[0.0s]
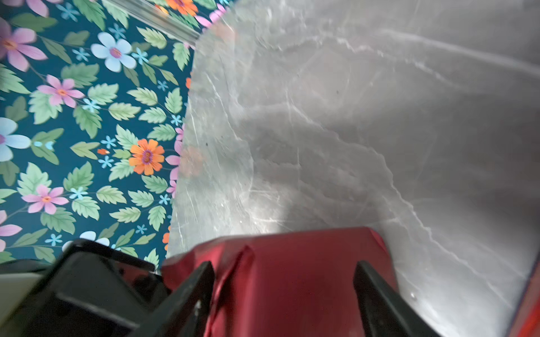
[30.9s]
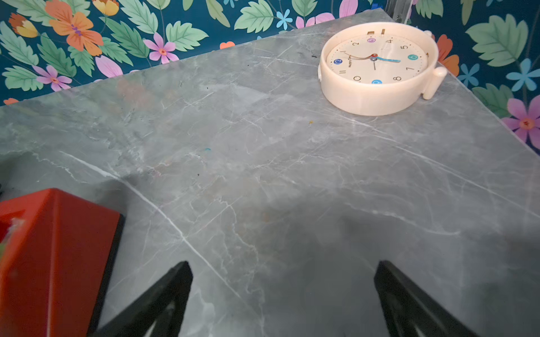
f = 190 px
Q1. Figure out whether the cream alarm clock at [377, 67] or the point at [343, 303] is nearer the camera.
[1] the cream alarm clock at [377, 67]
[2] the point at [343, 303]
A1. [2] the point at [343, 303]

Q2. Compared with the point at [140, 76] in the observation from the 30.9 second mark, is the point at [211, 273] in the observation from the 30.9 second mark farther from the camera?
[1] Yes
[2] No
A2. [2] No

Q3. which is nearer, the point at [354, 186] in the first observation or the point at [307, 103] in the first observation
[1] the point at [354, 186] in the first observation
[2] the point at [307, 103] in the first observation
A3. [1] the point at [354, 186] in the first observation

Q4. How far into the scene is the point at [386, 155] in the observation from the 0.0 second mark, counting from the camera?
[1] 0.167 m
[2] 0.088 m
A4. [1] 0.167 m

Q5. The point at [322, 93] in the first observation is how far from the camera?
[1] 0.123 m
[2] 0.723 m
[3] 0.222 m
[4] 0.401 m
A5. [3] 0.222 m

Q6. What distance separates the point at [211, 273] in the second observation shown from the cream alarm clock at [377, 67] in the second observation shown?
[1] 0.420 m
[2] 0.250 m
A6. [2] 0.250 m

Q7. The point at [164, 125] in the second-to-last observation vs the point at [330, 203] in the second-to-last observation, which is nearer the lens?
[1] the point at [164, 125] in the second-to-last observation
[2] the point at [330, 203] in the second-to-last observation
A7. [2] the point at [330, 203] in the second-to-last observation

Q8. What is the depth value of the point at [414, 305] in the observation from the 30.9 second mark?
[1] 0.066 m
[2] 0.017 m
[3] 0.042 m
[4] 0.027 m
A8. [1] 0.066 m

